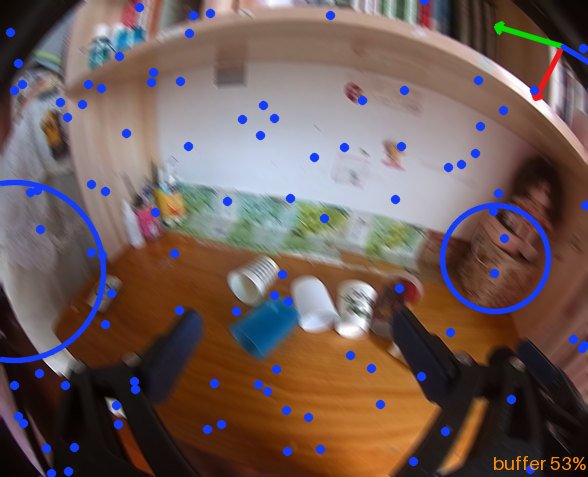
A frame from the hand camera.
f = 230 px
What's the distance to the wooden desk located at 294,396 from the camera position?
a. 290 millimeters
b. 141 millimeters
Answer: a.
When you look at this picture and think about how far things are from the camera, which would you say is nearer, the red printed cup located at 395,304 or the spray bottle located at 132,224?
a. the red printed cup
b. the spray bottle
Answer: a.
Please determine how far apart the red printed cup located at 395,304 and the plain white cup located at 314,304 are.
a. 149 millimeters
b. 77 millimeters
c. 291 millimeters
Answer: a.
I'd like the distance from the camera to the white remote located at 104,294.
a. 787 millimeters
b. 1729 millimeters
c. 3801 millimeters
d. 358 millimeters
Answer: d.
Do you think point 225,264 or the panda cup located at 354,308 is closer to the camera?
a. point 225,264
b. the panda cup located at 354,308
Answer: b.
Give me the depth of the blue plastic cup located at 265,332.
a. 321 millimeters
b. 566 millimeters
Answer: a.
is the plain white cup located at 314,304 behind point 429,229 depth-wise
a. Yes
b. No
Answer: b.
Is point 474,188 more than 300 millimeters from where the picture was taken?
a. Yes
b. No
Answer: a.
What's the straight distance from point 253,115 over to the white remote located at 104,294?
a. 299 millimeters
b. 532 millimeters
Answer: b.
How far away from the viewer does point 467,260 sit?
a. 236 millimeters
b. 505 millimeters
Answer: b.
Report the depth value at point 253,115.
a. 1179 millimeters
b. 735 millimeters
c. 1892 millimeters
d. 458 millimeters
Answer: d.
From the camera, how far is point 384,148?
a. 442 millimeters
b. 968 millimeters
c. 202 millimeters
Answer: a.
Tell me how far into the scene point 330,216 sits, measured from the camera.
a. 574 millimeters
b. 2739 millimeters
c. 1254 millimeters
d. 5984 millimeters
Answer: a.
